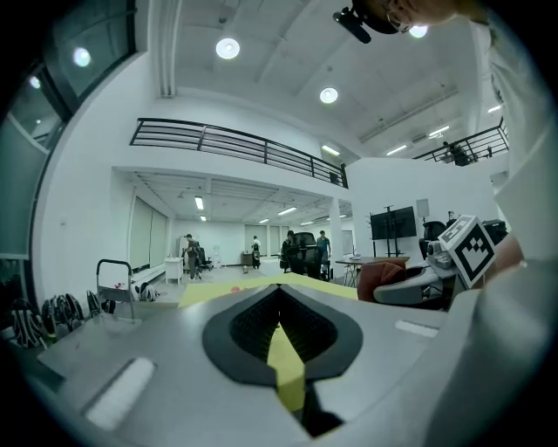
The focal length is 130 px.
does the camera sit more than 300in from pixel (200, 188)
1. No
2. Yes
1. No
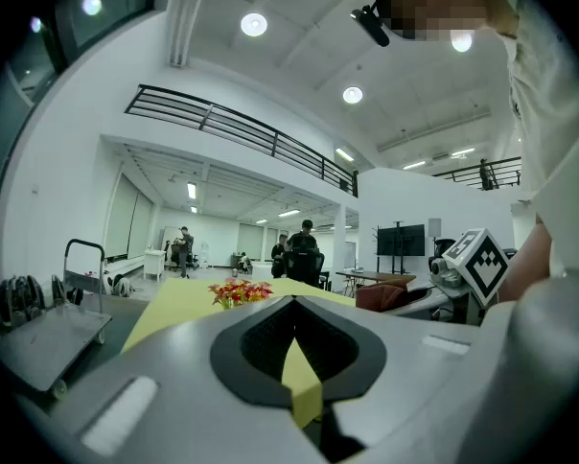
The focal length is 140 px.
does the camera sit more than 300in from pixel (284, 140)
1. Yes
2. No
2. No
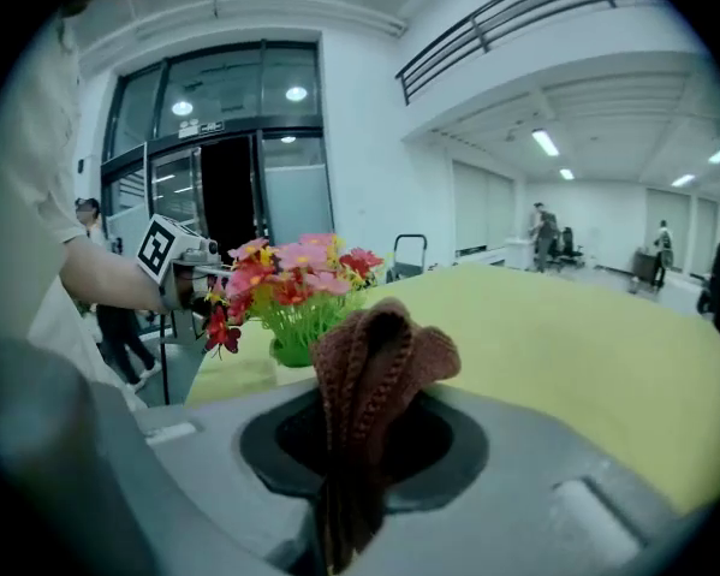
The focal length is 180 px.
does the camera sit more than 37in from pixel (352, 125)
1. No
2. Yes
2. Yes
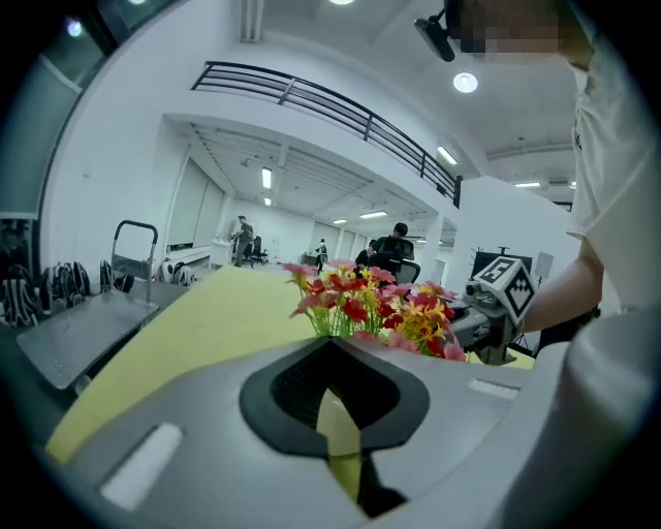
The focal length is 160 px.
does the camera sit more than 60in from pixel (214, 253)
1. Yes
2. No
1. Yes
